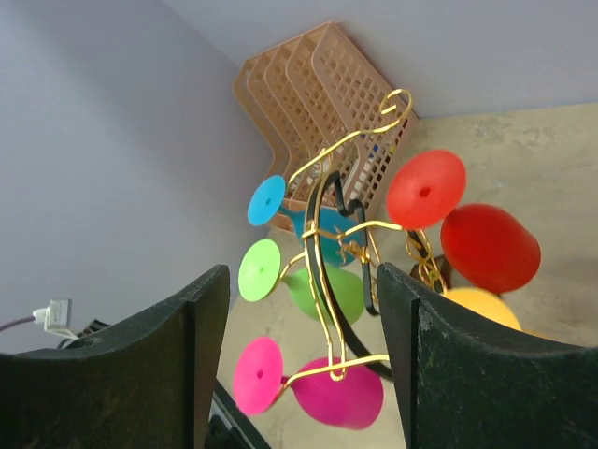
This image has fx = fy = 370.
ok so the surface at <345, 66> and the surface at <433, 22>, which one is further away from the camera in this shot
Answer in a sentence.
I think the surface at <345, 66>.
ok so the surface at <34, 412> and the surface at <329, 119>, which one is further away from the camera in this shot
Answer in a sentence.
I think the surface at <329, 119>.
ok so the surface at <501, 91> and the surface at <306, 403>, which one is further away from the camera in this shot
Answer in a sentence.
I think the surface at <501, 91>.
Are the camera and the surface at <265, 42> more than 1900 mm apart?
Nope
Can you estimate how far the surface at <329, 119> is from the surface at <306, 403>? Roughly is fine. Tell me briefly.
527 mm or so.
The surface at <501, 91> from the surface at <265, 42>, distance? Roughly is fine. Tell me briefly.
Estimated: 471 mm.
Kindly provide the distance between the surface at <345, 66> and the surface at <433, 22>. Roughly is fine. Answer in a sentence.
It's about 162 mm.
